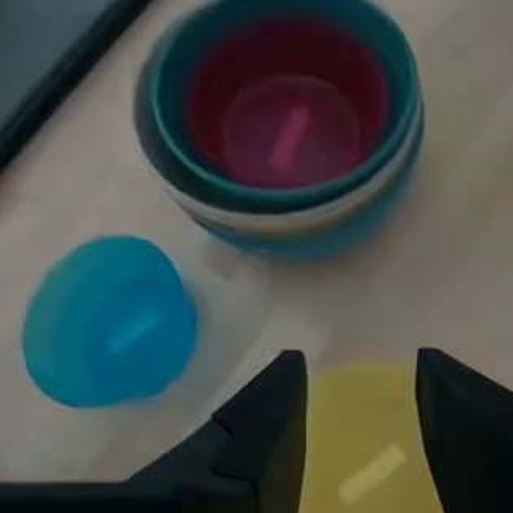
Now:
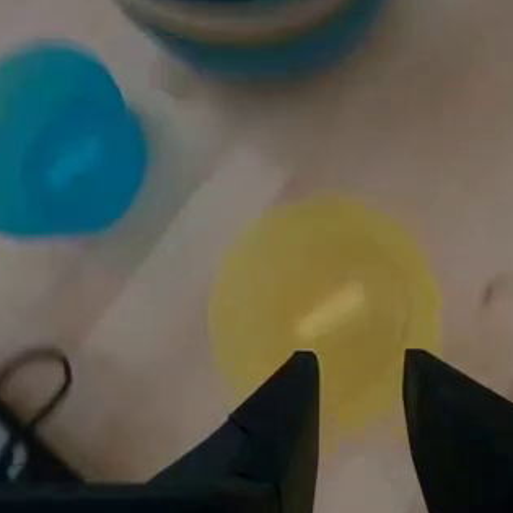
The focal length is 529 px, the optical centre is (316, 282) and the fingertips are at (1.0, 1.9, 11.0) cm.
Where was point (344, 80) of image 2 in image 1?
[374, 255]
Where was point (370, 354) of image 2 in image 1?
out of view
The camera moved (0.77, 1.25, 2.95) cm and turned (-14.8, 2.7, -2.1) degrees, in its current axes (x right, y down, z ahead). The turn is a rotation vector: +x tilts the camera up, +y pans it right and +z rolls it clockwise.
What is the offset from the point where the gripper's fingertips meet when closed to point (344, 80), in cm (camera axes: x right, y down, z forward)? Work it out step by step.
Match in image 1: (374, 255)
Lens distortion: small
With the camera's turn undone = (374, 255) rotated by (14.8, -2.7, 2.1) degrees = (354, 115)
Shift in y = 115 − 80 = 35 px
Pixels from centre = 115 − 282 = -167 px
Depth = (focal length × move down − pixels from centre × move ahead) ÷ shift = (529 × 1.25 − (-167) × 2.95) ÷ 35 = (661.25 − (-492.65)) ÷ 35 = 1153.9 ÷ 35 = 33.0 cm
Right of the camera = (x − centre x) × depth ÷ focal length = (344 − 316) × 33.0 ÷ 529 = 1.7 cm
Down from the camera = (y − centre y) × depth ÷ focal length = (80 − 282) × 33.0 ÷ 529 = -12.6 cm
From the fingertips = (right, down, depth) − fingertips = (1.7, -12.6, 33.0) − (1.0, 1.9, 11.0) = (0.7, -14.5, 22.0) cm
Would the fingertips close on that exact spot? no
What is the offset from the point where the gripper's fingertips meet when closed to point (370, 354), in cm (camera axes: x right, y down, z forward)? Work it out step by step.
Match in image 1: out of view, so can't triangulate
Estimated depth ≈ 30.4 cm
Right of the camera = (x − centre x) × depth ÷ focal length = (370 − 316) × 30.4 ÷ 529 = 3.1 cm
Down from the camera = (y − centre y) × depth ÷ focal length = (354 − 282) × 30.4 ÷ 529 = 4.1 cm
From the fingertips = (right, down, depth) − fingertips = (3.1, 4.1, 30.4) − (1.0, 1.9, 11.0) = (2.1, 2.2, 19.4) cm
Would the fingertips close on that exact spot? no
